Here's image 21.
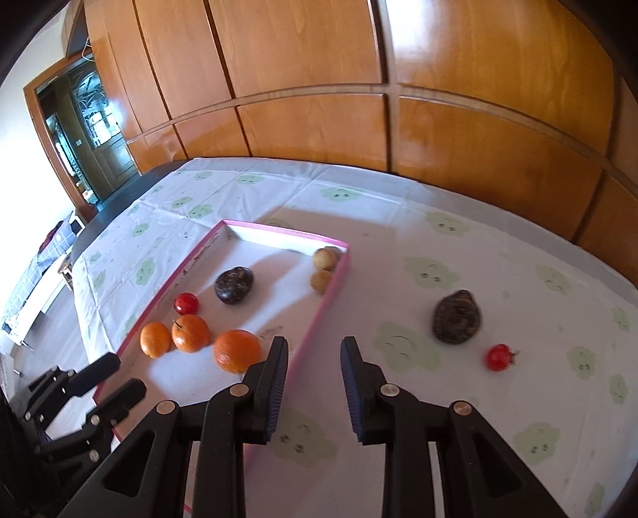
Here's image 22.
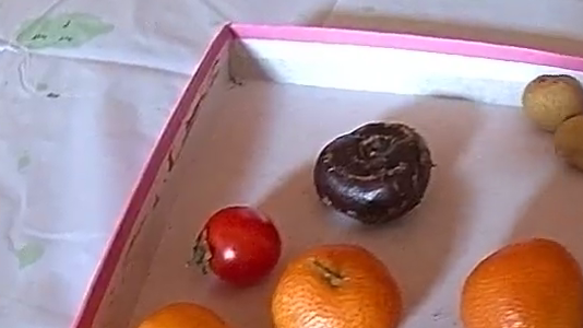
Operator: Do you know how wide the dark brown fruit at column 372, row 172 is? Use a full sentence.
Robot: A grasp on the dark brown fruit at column 372, row 172 requires a jaw opening of about 4.4 centimetres.
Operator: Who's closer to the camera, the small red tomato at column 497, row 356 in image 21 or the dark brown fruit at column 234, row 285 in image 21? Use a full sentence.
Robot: Between the small red tomato at column 497, row 356 in image 21 and the dark brown fruit at column 234, row 285 in image 21, the one closer to the camera is the small red tomato.
